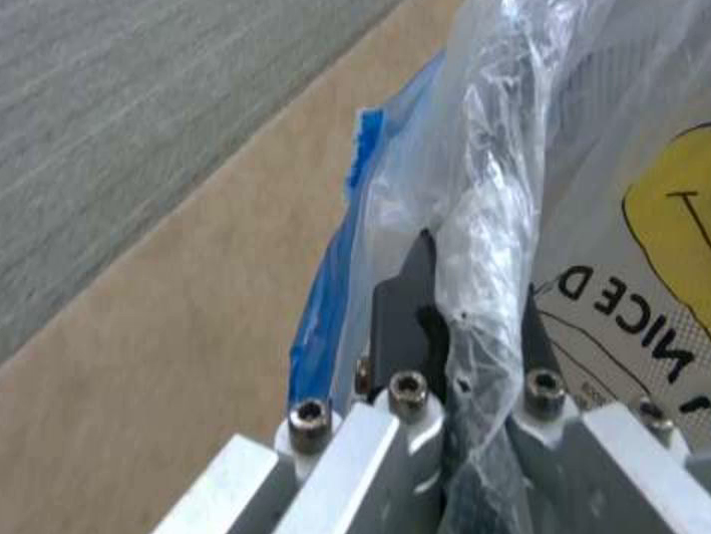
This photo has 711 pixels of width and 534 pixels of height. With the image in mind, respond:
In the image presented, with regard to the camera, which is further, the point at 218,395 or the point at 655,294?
the point at 218,395

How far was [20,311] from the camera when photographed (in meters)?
0.53

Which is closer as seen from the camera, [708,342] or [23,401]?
[708,342]

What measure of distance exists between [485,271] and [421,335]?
0.72 inches

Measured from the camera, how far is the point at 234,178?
664mm

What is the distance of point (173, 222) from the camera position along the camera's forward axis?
612 mm

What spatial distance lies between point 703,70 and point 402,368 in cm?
15.0

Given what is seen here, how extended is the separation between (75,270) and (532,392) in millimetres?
576

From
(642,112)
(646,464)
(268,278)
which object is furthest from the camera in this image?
(268,278)

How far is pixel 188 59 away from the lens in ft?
2.54

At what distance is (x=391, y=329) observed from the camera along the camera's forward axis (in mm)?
112

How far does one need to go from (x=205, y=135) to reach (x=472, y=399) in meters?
0.66

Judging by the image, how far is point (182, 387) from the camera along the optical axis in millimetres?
511

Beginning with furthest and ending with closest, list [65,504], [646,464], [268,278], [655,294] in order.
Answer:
[268,278] > [65,504] > [655,294] > [646,464]

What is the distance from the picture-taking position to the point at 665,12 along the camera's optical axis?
0.16m

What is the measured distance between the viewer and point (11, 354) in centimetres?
50.2

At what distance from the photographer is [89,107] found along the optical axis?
683 mm

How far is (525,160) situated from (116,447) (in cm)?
46.5

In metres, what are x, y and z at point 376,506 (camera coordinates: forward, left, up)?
(0.081, -0.004, -0.030)

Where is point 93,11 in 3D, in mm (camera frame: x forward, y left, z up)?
(783, 399, 293)

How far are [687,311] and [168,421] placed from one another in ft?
1.47

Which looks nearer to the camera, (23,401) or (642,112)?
(642,112)

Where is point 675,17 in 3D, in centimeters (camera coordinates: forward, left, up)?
(16.0, -11.0, 6.5)
